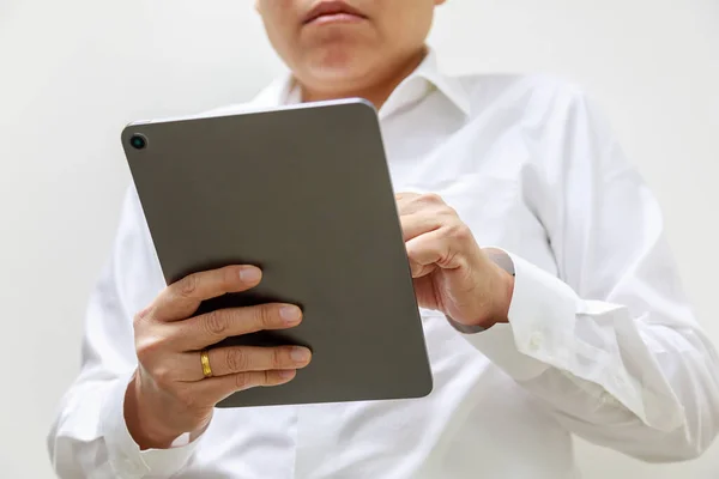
(1) What distance is there between the tablet computer located at (292, 236) and the shirt collar located at (396, 101) in centimeters?
Solution: 34 cm.
(2) what depth is the tablet computer at
[centimeters]
Solution: 90 cm.
(3) does the shirt collar exceed 190 cm in distance from the camera
Solution: No.
(4) The point at (328, 71) and the shirt cuff located at (531, 325): which one is nearer to the camera?
Solution: The shirt cuff located at (531, 325).
(5) What's the camera's distance to the point at (711, 137) in centimeters?
Solution: 134 cm.
